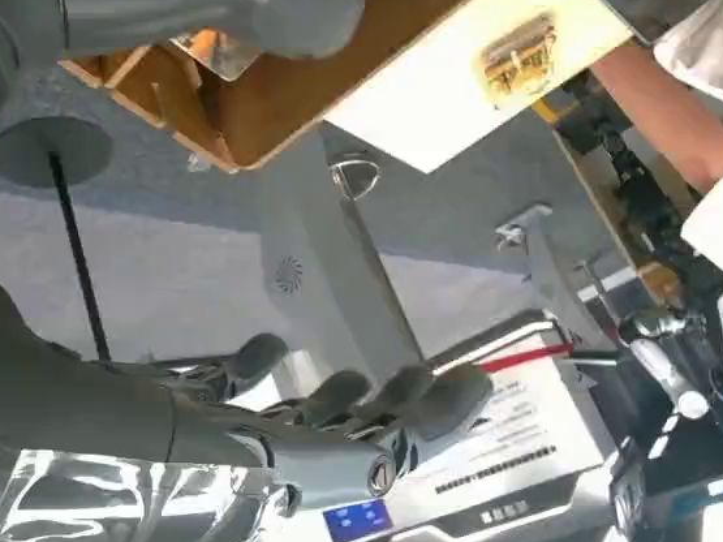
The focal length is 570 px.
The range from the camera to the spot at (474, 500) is 18 ft.
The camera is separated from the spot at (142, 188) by 6 ft.
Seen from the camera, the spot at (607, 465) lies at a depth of 18 ft.
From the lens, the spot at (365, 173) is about 7 ft away.
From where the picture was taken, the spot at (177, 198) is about 6 ft away.
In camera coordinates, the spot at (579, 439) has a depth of 18 ft.
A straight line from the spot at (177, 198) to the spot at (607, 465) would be 17 ft long.
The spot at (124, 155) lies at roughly 5 ft from the camera.
